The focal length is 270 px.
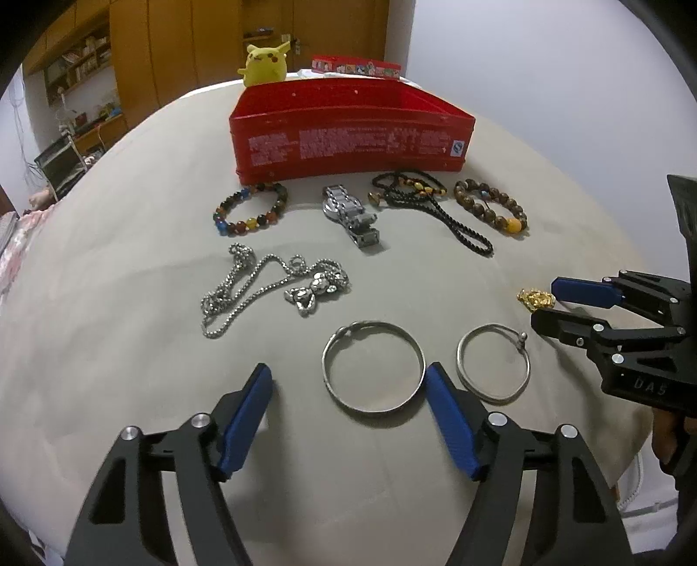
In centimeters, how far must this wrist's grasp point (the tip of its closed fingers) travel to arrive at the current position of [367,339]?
1.7

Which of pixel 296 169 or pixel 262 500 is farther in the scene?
pixel 296 169

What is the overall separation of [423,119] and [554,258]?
7.03 inches

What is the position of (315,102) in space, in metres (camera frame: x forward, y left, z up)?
(0.346, 0.054, 0.311)

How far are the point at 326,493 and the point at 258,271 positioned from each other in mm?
128

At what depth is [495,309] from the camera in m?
0.150

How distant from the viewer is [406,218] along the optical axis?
0.649 feet

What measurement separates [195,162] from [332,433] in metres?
0.325

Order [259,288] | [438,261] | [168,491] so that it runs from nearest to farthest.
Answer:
1. [168,491]
2. [259,288]
3. [438,261]

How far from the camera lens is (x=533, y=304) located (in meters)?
0.152

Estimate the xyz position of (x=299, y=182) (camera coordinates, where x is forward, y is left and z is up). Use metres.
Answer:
(0.225, 0.045, 0.104)

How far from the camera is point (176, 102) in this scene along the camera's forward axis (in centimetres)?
60.9

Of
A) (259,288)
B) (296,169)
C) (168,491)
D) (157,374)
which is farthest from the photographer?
(296,169)

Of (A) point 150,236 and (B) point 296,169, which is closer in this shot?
(A) point 150,236

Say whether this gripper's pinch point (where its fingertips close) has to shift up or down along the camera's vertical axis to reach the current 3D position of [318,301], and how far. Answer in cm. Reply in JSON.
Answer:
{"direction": "up", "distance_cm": 3.2}

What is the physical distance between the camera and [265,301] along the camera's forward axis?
0.477 feet

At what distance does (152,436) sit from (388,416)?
9.7cm

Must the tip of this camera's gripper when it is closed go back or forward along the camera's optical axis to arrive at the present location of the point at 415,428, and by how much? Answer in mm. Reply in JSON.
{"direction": "back", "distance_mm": 23}

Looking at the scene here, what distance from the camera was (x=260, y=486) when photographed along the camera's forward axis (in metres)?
0.087

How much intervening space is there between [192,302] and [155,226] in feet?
0.361

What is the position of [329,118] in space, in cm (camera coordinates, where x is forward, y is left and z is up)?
(19.1, 1.7, 15.2)

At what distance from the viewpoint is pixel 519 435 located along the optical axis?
60 mm

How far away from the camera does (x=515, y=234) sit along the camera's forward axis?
20.1cm

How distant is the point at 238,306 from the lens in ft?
0.464

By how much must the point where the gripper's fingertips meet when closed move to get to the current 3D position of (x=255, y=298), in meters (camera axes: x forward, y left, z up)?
(0.016, 0.053, 0.034)

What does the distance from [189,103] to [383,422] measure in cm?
91.5
